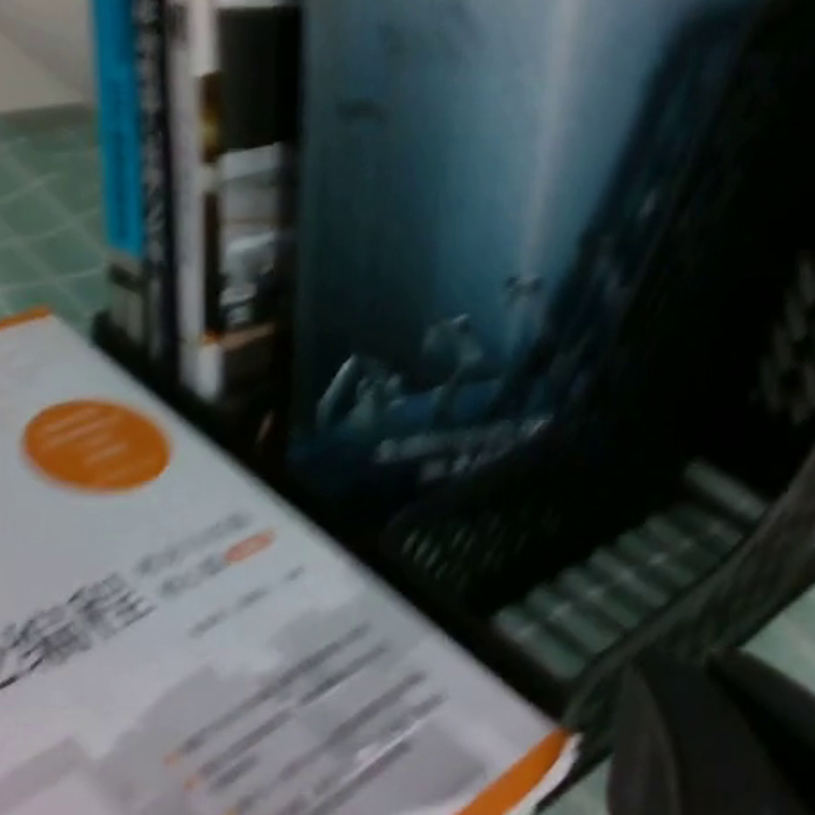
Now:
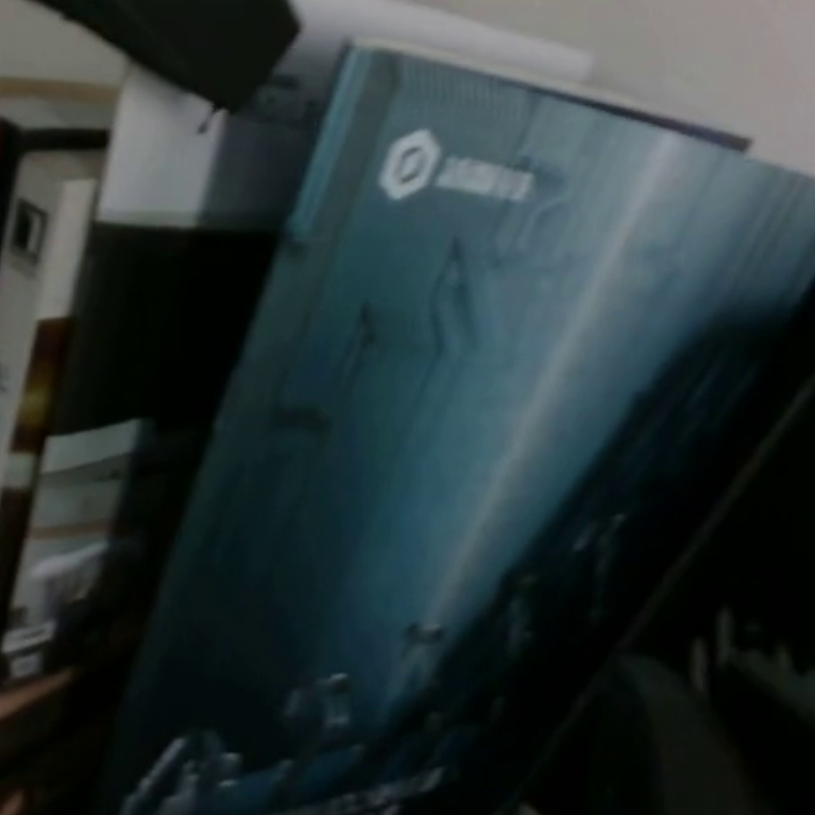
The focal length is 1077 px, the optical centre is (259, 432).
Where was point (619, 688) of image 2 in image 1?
on the gripper
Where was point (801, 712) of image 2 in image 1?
on the gripper
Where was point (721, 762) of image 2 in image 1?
on the gripper
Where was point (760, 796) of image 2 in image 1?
on the gripper
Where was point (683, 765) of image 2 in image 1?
on the gripper
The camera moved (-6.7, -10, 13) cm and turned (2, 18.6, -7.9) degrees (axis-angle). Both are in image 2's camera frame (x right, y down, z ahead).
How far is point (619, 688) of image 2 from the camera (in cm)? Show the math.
In image 1: it moves with the camera, so can't triangulate
Depth: about 10.9 cm
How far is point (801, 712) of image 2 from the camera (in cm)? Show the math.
In image 1: it moves with the camera, so can't triangulate
Depth: about 10.0 cm
